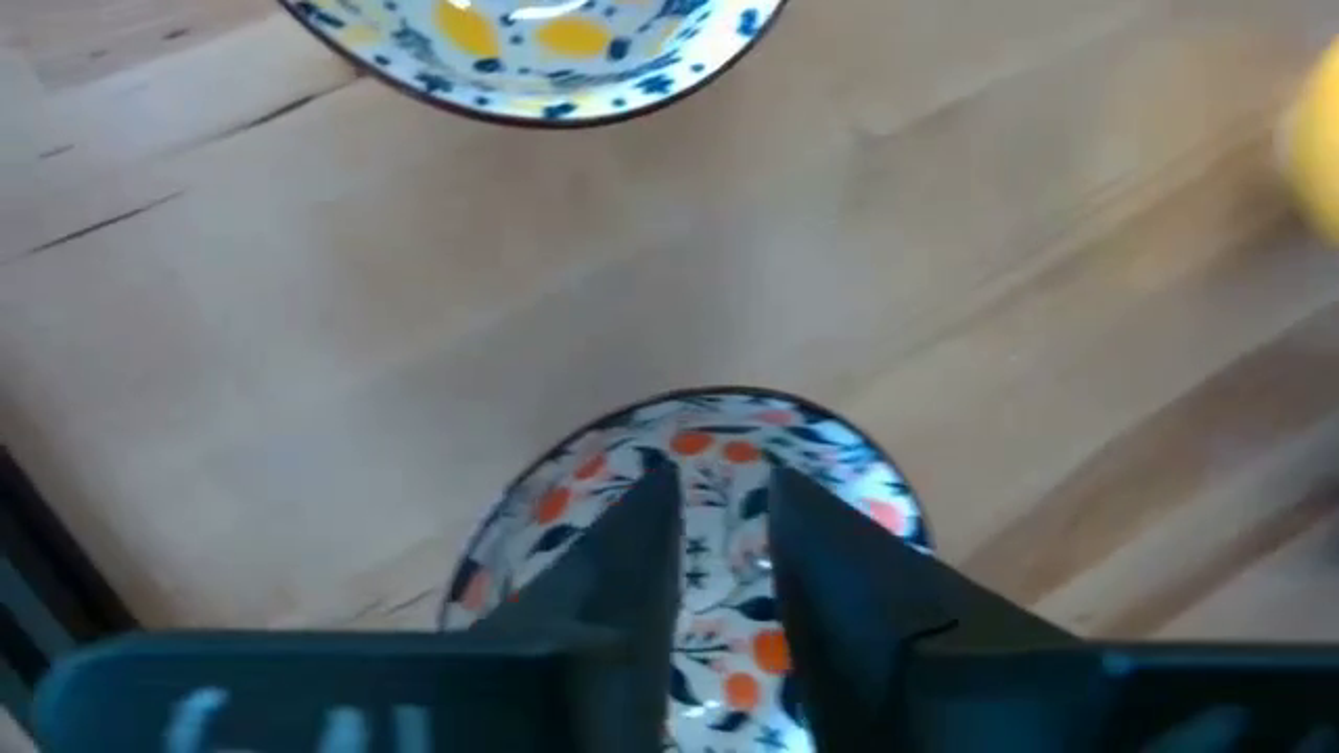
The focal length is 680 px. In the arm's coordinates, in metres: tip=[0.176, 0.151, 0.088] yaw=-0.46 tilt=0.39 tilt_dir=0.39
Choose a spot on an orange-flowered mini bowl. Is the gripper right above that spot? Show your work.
Orange-flowered mini bowl: pixel (722, 429)
Where the gripper would land: (663, 453)
Gap right in the picture ~ 0.014 m
Gap up in the picture ~ 0.005 m
Picture right, in the arm's axes = (cos(yaw), sin(yaw)) = (cos(-0.46), sin(-0.46)) = (0.896, -0.444)
Picture up, in the arm's axes = (-sin(yaw), cos(yaw)) = (0.444, 0.896)
Move = gap right * picture right + gap up * picture up = 0.014 * (0.896, -0.444) + 0.005 * (0.444, 0.896) = (0.015, -0.002) m
New position = tip + move = (0.176, 0.151) + (0.015, -0.002) = (0.191, 0.149) m
Length of the move = sqrt(0.015**2 + (-0.002)**2) = 0.015 m
Lined up (within 0.02 m)? 0.015 < 0.02, so yes
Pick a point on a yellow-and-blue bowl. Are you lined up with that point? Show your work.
Yellow-and-blue bowl: pixel (559, 63)
Where the gripper would land: (663, 453)
Gap right in the picture ~ -0.019 m
Gap up in the picture ~ 0.099 m
Picture right, in the arm's axes = (cos(yaw), sin(yaw)) = (cos(-0.46), sin(-0.46)) = (0.896, -0.444)
Picture up, in the arm's axes = (-sin(yaw), cos(yaw)) = (0.444, 0.896)
Move = gap right * picture right + gap up * picture up = -0.019 * (0.896, -0.444) + 0.099 * (0.444, 0.896) = (0.027, 0.097) m
New position = tip + move = (0.176, 0.151) + (0.027, 0.097) = (0.203, 0.248) m
Length of the move = sqrt(0.027**2 + 0.097**2) = 0.101 m
Lined up (within 0.02 m)? 0.101 >= 0.02, so no
